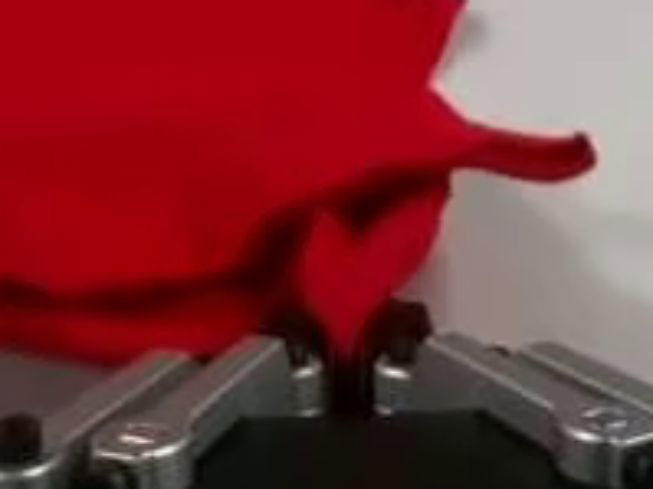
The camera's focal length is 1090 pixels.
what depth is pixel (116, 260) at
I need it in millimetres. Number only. 253
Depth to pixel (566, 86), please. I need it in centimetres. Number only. 35
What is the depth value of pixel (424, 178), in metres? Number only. 0.26
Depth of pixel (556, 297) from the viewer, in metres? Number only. 0.28
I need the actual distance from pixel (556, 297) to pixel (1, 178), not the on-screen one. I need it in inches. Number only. 6
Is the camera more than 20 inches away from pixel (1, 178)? no
